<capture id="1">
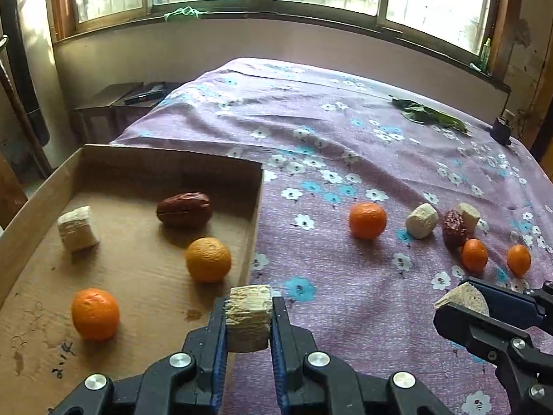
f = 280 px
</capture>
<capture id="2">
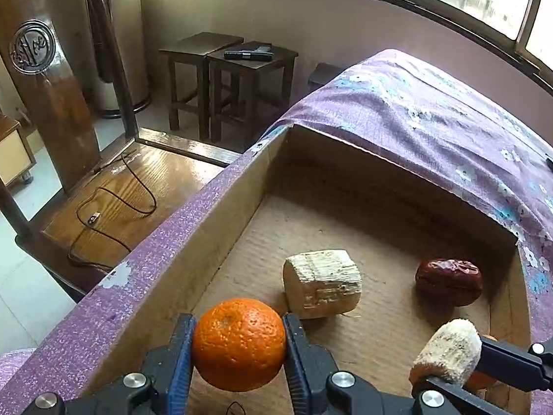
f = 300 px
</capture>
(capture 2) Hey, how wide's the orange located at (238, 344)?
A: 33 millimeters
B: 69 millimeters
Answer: A
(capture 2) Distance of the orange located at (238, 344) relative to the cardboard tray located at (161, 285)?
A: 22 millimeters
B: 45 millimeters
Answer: B
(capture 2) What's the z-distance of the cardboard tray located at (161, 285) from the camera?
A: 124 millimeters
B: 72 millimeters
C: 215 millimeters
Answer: A
